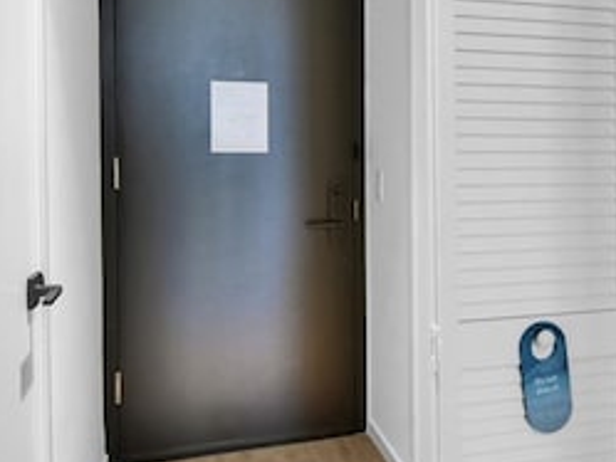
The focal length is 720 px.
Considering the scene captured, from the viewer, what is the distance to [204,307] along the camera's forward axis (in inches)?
121

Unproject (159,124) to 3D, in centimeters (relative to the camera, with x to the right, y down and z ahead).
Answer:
(-56, -43, 295)

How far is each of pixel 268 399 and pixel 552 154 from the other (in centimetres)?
211

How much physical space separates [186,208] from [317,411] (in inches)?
39.8

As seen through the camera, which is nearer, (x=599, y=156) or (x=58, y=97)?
(x=599, y=156)

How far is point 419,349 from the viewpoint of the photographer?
253 centimetres

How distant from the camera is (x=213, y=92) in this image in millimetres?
2955

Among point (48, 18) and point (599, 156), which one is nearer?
point (599, 156)

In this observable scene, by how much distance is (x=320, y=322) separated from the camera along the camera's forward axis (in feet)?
10.3

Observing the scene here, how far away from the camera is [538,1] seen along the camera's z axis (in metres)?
1.25

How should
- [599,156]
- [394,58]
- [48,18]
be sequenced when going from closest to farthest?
[599,156]
[48,18]
[394,58]

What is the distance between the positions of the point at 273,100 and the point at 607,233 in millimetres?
1870

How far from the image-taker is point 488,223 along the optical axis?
1.30m

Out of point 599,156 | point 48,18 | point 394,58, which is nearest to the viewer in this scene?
point 599,156

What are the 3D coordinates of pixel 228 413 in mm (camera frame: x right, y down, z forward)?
(-284, 718, 3145)

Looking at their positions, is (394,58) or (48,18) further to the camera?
(394,58)

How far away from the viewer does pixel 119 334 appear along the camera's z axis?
3.04 meters

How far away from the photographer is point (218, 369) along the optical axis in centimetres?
311

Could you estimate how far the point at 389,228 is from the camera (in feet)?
9.14

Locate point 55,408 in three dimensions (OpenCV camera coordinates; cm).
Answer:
(-57, 40, 191)

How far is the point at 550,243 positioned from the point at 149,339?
2.06 metres

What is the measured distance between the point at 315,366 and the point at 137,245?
878mm

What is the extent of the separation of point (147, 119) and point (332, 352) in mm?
1220
